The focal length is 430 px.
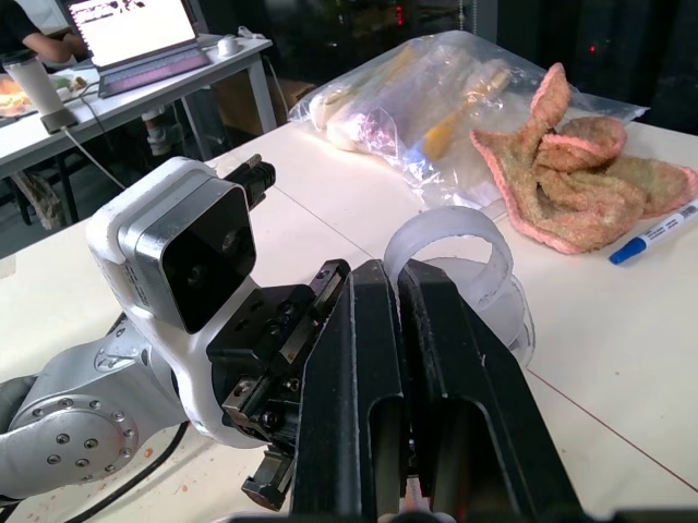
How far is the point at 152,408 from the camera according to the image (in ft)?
0.645

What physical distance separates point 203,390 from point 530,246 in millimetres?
351

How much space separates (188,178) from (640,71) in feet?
3.625

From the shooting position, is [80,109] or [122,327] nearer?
[122,327]

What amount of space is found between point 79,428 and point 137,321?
0.083m

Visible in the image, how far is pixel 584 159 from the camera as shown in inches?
16.90

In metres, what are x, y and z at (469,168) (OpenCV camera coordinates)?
(0.145, -0.106, 0.497)

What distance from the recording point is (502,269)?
0.106 metres

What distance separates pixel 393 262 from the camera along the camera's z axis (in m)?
0.101

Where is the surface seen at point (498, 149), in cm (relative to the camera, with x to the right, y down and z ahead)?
(17.5, -12.4, 48.5)

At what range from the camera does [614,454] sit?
0.263 m

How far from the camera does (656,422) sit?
0.273m

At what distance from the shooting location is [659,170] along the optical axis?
44.1 cm

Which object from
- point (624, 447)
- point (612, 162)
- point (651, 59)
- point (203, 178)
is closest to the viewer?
point (203, 178)

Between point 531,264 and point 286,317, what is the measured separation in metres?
0.314

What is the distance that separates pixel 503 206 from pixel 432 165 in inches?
3.86

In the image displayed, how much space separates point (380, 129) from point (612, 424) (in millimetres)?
404

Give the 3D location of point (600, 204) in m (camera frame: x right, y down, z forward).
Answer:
(0.235, -0.051, 0.391)

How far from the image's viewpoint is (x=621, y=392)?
0.957 ft

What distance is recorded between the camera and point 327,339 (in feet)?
0.234

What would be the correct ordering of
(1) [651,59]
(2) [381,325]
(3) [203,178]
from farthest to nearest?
(1) [651,59] > (3) [203,178] > (2) [381,325]

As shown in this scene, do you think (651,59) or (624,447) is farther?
(651,59)
